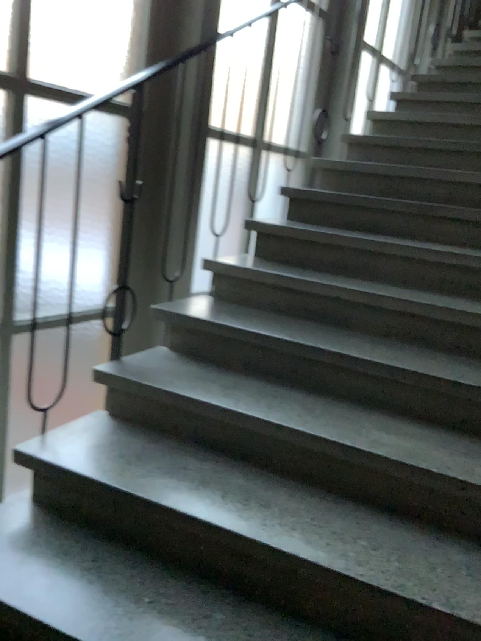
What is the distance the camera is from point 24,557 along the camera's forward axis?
1499 mm

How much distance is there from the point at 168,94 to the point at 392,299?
1.34m

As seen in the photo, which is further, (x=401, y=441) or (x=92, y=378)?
(x=92, y=378)

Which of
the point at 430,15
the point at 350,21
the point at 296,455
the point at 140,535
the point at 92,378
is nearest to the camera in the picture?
the point at 140,535

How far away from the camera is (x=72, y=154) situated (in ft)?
6.70

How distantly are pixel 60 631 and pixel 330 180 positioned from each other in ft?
8.10

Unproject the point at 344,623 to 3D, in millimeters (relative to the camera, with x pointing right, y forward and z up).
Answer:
(233, 1390, -676)

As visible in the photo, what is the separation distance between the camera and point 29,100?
2040 millimetres

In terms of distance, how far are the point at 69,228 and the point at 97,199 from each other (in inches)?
7.4

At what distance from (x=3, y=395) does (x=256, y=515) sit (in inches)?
28.9

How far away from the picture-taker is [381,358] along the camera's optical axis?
6.26 ft

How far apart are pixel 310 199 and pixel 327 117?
76 centimetres

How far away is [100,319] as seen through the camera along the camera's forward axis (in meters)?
2.52

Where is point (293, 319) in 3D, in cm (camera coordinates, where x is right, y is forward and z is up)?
(20, 231, 1)

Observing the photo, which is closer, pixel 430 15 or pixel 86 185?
pixel 86 185

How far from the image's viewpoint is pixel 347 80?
3830 mm

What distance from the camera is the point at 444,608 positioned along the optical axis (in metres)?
1.28

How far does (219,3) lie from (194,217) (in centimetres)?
90

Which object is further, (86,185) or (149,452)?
(86,185)

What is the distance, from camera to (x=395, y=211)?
9.20 ft

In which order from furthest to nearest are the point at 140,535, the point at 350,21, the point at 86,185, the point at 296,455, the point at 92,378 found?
1. the point at 350,21
2. the point at 92,378
3. the point at 86,185
4. the point at 296,455
5. the point at 140,535

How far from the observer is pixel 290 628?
1374 mm

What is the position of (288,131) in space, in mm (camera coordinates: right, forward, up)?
(291, 3699, 1157)
